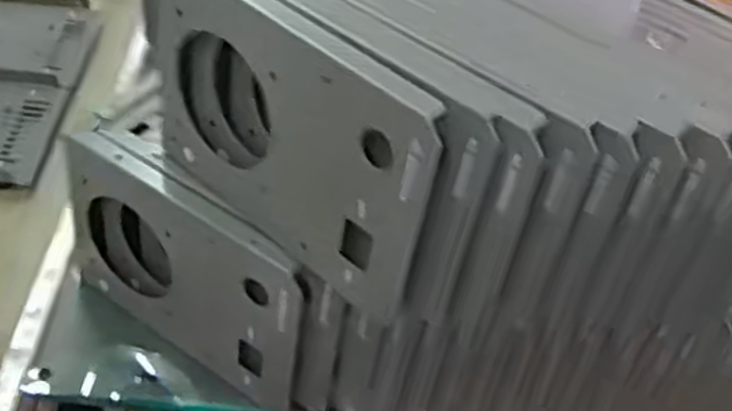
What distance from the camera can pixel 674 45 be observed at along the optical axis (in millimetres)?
789

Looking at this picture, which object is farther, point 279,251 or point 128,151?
point 128,151

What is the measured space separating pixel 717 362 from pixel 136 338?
41.1cm

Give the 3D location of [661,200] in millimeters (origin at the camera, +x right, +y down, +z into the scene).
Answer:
(147, -2, 467)

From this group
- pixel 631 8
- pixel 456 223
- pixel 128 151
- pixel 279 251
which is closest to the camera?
pixel 456 223

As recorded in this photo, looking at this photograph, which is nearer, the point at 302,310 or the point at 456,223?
the point at 456,223

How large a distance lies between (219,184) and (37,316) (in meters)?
0.22

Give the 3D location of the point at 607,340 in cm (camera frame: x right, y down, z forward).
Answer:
(15.2, 8.6, 58.6)

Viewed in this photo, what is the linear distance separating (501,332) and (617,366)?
88 mm

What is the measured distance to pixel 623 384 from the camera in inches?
24.25

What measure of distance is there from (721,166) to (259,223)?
0.26 meters

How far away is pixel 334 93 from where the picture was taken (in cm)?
46.5

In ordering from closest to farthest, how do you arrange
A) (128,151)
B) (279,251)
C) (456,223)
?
(456,223) → (279,251) → (128,151)

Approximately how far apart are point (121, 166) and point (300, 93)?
6.78 inches

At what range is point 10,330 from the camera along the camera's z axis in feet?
2.20

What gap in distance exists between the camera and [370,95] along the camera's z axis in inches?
17.72

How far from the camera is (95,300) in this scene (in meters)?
0.69

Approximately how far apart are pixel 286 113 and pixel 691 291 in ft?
0.80

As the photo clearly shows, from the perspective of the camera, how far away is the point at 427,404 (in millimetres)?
634

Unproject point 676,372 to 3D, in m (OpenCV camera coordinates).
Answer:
(0.202, 0.109, 0.607)

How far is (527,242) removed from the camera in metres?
0.48

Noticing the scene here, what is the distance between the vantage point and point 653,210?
47.1 centimetres

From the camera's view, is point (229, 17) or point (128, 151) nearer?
point (229, 17)
